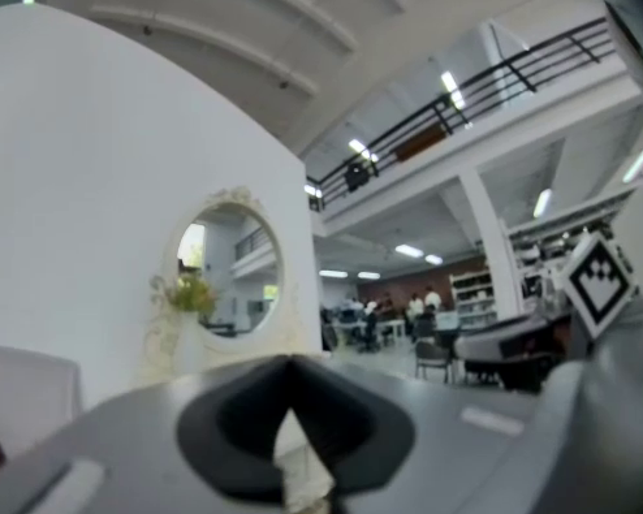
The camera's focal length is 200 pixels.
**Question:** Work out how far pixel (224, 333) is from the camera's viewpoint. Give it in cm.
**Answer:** 63.2 cm

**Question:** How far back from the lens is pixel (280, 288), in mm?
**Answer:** 863 mm

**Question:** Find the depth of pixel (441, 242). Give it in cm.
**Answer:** 550.5 cm

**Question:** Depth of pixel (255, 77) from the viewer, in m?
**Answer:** 3.377 m

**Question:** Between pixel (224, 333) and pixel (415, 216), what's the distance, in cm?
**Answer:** 401.0 cm

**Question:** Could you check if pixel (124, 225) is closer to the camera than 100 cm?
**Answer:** yep

